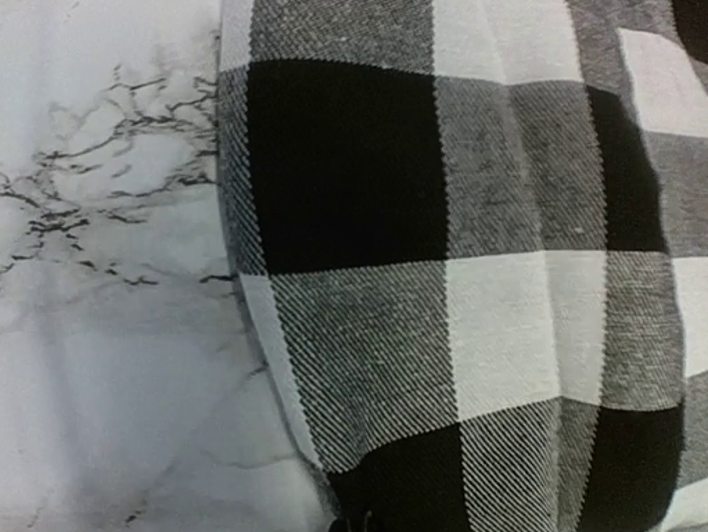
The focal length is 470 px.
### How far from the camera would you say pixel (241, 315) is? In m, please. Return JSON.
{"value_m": 0.099}

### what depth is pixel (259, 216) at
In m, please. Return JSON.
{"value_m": 0.092}

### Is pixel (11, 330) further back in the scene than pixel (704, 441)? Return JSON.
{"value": false}

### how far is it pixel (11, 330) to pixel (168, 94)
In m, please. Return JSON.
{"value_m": 0.065}

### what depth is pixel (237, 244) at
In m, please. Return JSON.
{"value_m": 0.096}

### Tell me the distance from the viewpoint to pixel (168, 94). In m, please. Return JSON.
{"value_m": 0.097}

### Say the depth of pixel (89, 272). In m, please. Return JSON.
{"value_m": 0.092}

